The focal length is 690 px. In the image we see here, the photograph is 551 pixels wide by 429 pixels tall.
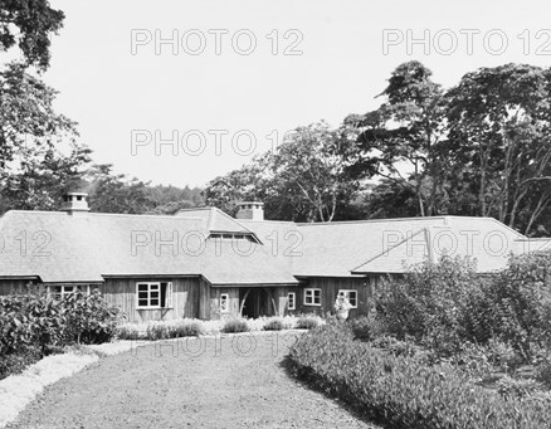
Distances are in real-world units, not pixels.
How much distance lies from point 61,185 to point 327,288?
2283 centimetres

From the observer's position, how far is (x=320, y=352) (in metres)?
19.1

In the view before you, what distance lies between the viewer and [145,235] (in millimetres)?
35985

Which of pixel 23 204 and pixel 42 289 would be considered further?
pixel 23 204

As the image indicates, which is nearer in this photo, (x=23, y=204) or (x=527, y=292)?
(x=527, y=292)

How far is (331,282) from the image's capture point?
3671 cm

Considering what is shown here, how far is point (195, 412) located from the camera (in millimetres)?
15031

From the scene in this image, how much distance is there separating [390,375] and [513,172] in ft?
129

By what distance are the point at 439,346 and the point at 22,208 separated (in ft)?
90.0

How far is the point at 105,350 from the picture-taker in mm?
24319

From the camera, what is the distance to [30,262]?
30.3m

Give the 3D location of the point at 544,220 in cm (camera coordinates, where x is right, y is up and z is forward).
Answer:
(1994, -47, 5189)

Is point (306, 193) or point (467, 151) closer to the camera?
point (467, 151)

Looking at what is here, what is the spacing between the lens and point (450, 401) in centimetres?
1260

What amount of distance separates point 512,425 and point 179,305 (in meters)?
24.6

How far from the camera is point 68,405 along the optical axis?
51.3 ft

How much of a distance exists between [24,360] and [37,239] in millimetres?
13215

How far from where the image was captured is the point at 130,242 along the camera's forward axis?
3500cm

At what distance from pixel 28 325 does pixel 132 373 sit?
3.78m

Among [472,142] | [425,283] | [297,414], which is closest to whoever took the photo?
[297,414]

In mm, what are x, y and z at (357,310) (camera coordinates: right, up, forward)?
(4021, -4676, 33827)

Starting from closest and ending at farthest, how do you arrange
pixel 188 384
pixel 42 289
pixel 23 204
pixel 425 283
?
pixel 188 384 < pixel 425 283 < pixel 42 289 < pixel 23 204

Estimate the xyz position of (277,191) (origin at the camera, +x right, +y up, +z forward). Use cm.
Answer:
(16, 199, 6089)
